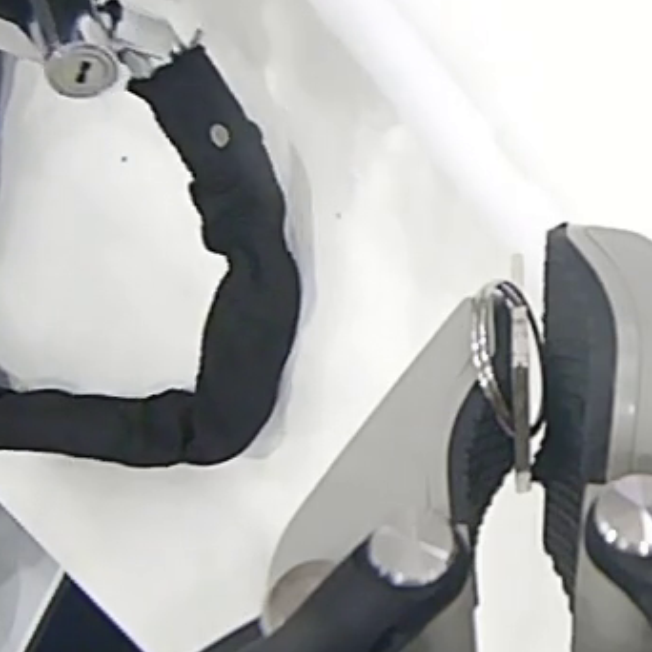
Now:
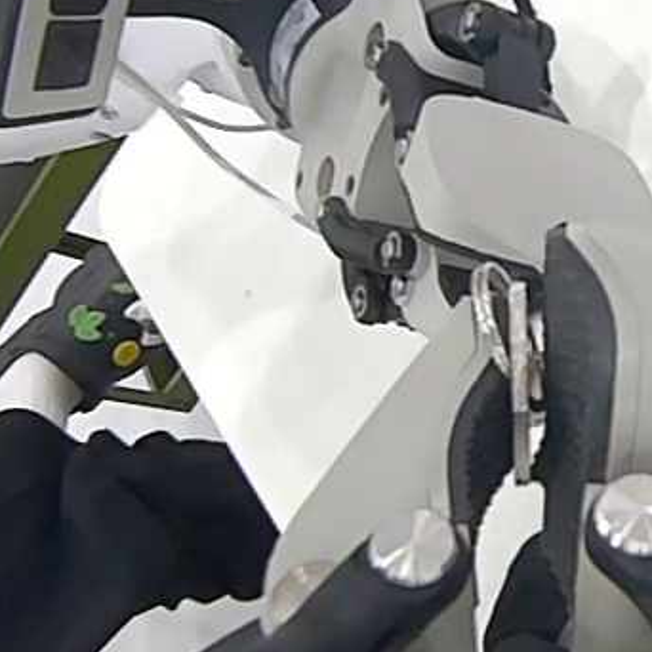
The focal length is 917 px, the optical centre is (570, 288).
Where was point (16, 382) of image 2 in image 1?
out of view
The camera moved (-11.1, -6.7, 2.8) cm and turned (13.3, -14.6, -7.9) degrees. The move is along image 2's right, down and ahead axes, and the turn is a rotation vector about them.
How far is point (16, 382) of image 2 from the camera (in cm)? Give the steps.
Same point in image 1: out of view, so can't triangulate
Estimated depth ≈ 78.5 cm
